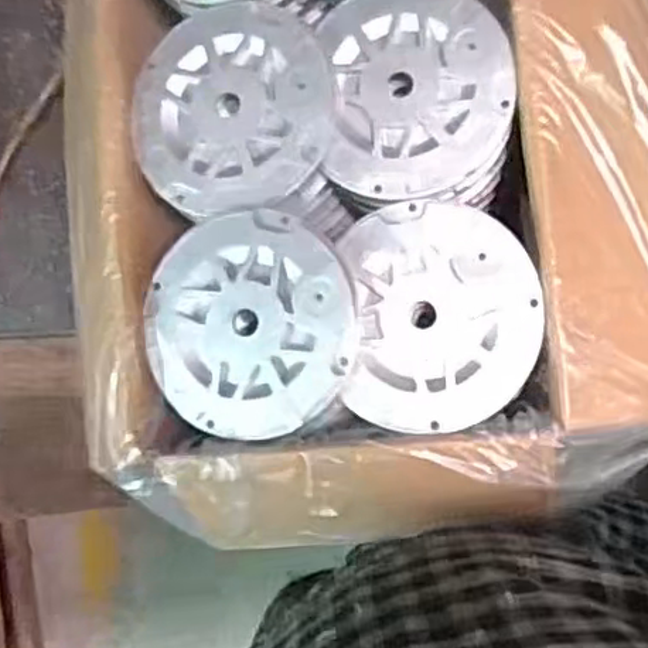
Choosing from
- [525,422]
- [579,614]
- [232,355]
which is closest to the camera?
[579,614]

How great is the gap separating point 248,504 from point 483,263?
210 mm

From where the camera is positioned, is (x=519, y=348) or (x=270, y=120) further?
(x=270, y=120)

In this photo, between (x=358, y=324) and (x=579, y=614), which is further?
(x=358, y=324)

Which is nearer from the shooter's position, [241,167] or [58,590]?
[241,167]

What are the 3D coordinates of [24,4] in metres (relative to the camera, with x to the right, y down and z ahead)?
(-0.274, -0.295, 0.845)

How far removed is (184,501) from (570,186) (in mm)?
305

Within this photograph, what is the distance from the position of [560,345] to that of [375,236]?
12.7 cm

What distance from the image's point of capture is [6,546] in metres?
1.42

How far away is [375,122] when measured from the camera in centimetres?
53.1

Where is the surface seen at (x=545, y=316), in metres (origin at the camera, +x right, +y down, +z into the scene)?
(0.130, -0.005, 0.490)

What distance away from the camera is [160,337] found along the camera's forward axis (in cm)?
54.7

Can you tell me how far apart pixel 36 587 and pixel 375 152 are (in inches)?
46.47

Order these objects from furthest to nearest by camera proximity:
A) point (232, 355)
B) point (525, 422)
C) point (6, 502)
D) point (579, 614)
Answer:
1. point (6, 502)
2. point (232, 355)
3. point (525, 422)
4. point (579, 614)

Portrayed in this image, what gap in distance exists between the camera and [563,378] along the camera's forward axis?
48.0cm

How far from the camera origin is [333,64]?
1.769 ft

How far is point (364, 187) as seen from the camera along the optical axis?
528mm

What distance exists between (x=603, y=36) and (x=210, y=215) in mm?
269

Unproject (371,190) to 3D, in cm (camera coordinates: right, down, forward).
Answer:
(3.0, -8.2, 52.7)

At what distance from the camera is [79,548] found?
150.5 cm

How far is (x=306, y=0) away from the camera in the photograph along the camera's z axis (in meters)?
0.58

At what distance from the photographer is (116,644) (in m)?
1.45

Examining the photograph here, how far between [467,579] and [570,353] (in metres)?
0.17
